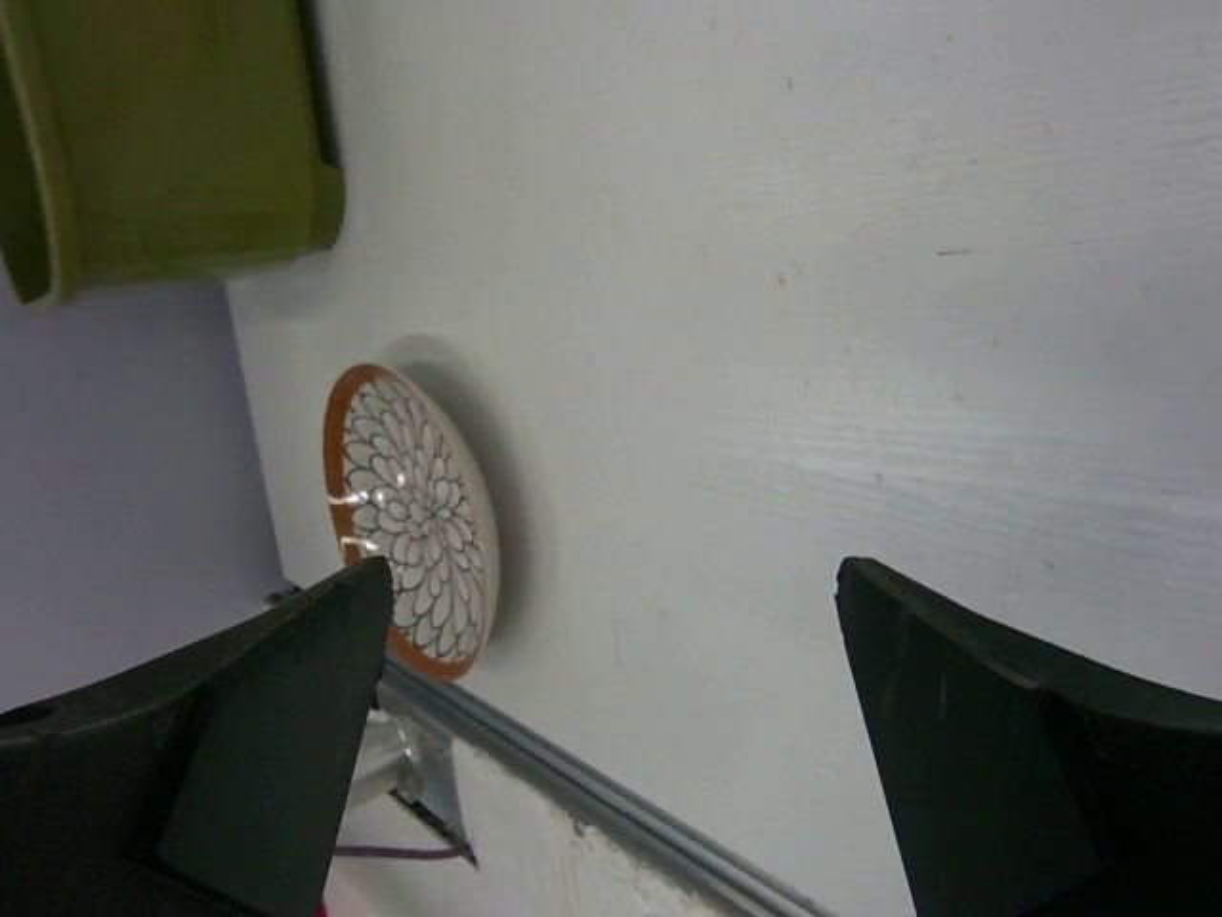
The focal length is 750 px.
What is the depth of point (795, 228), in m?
0.259
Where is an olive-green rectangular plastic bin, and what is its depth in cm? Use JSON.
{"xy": [163, 161], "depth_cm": 40.2}
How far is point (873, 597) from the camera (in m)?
0.130
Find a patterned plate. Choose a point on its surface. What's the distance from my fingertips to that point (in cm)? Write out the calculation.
Where the fingertips would meet: at (610, 581), depth: about 14.9 cm
Patterned plate: at (405, 482), depth: about 49.7 cm
Forward = object depth - fingertip depth = 49.7 - 14.9 = 34.8 cm
Right of the fingertips: about -14.0 cm
Down from the fingertips: about -1.1 cm
Straight-line distance = sqrt(forward^2 + right^2 + down^2) = sqrt(34.8^2 + (-14.0)^2 + (-1.1)^2) = 37.5 cm
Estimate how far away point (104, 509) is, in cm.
70.0
